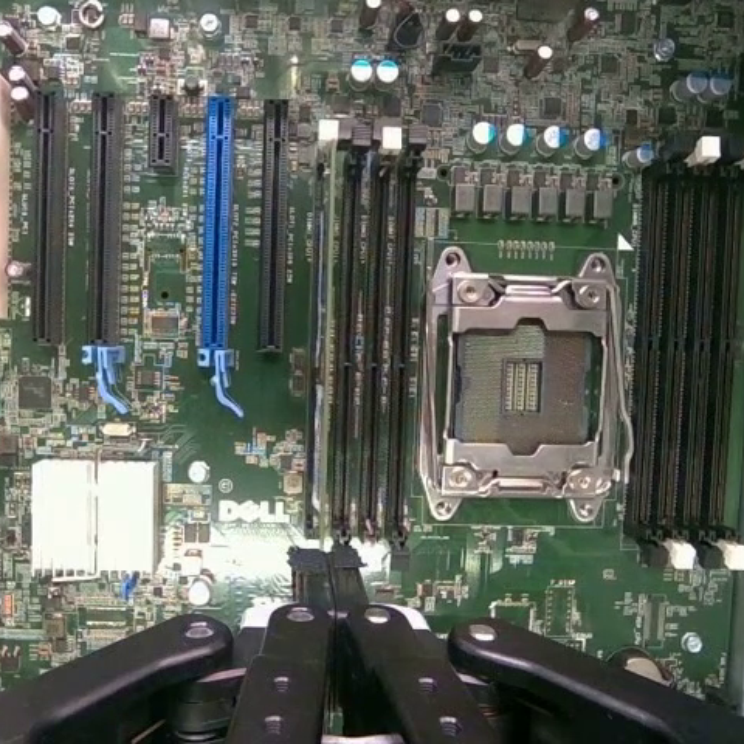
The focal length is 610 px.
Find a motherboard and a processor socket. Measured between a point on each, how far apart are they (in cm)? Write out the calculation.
Motherboard: at (380, 278), depth ~ 22.7 cm
Processor socket: at (524, 414), depth ~ 23.0 cm
Gap across the image ~ 7.5 cm
Depth gap = 23.0 - 22.7 = 0.3 cm
Total distance = sqrt(gap across the image**2 + depth gap**2) = sqrt(7.5**2 + 0.3**2) = 7.5 cm
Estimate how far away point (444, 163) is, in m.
0.228
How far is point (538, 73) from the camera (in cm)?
22.7
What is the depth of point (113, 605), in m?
0.231
